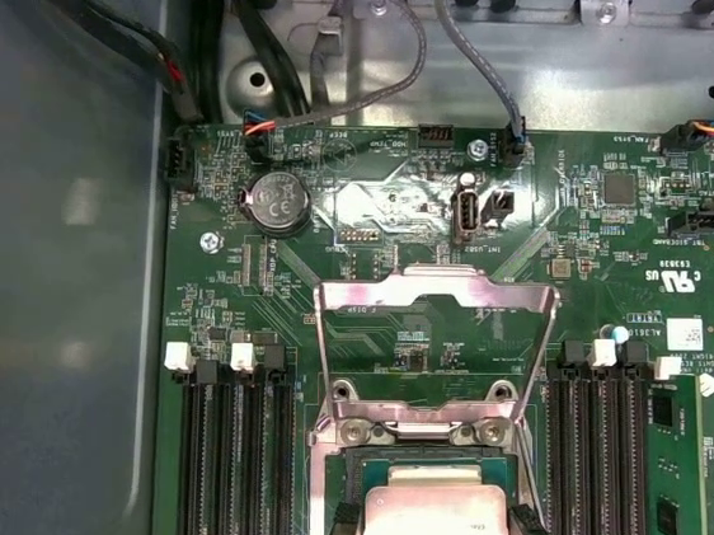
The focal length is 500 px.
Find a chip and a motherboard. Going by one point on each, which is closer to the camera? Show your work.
Chip: at (619, 184), depth ≈ 18.3 cm
Motherboard: at (656, 369), depth ≈ 16.0 cm
Comparison: 16.0 < 18.3
Closer to the camera: motherboard
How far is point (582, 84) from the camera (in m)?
0.201
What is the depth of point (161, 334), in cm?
17.3
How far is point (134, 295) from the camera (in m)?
0.160
